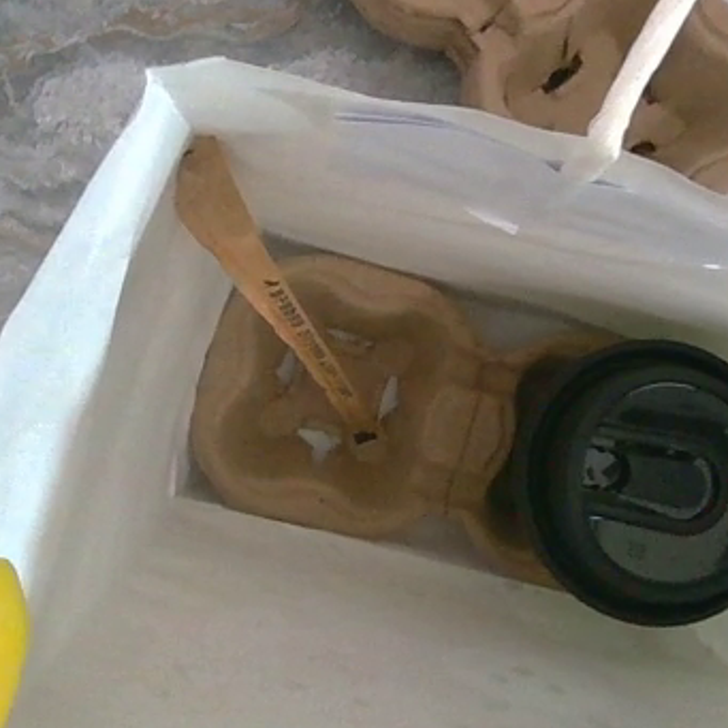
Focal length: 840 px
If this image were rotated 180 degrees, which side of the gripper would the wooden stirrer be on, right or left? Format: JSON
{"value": "right"}

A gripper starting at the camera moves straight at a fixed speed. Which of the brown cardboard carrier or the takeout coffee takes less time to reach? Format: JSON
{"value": "the takeout coffee"}

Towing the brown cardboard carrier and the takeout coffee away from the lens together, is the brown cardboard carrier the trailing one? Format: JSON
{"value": "no"}

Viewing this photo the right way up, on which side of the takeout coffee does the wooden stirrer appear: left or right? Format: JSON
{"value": "left"}

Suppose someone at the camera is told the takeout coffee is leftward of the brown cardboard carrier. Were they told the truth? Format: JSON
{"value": "no"}

